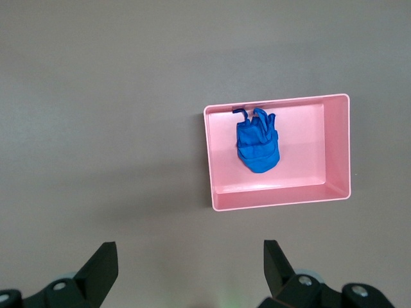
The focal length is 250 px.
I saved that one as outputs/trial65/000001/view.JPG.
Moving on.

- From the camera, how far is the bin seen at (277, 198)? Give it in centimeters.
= 60.3
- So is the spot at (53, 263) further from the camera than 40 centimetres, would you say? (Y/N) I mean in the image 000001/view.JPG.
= Y
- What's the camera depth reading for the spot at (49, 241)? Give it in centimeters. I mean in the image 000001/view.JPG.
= 68.5
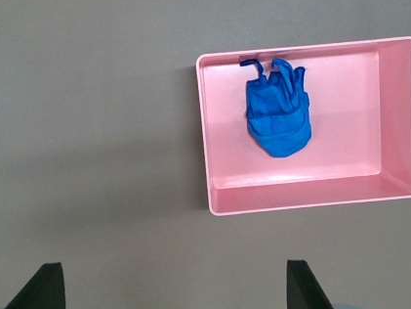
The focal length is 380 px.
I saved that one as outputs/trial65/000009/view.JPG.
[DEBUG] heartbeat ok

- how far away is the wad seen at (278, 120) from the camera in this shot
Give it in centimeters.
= 61.9
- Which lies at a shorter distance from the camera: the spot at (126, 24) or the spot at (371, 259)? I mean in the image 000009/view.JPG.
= spot at (126, 24)
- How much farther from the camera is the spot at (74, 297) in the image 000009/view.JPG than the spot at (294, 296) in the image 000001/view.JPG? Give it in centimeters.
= 61.7
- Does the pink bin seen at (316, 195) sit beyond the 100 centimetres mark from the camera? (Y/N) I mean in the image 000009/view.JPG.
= N
